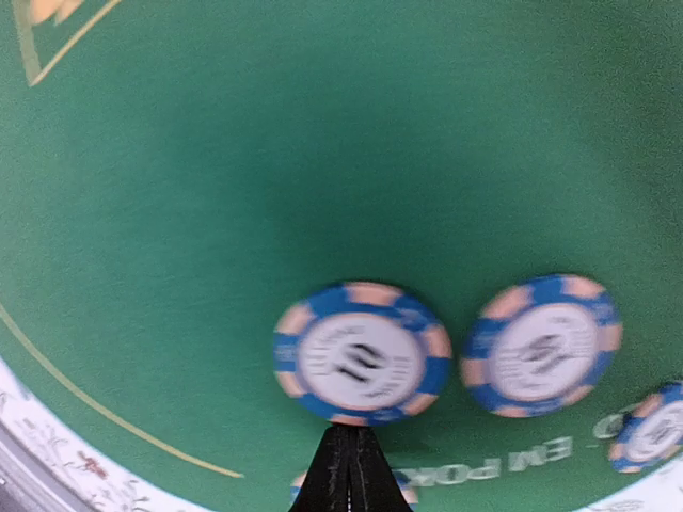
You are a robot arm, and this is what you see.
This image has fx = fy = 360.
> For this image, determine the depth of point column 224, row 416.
9.7 centimetres
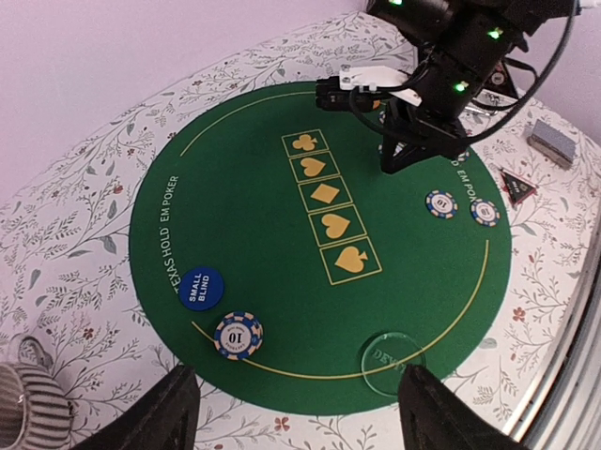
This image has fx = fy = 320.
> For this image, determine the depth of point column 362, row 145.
41.8 centimetres
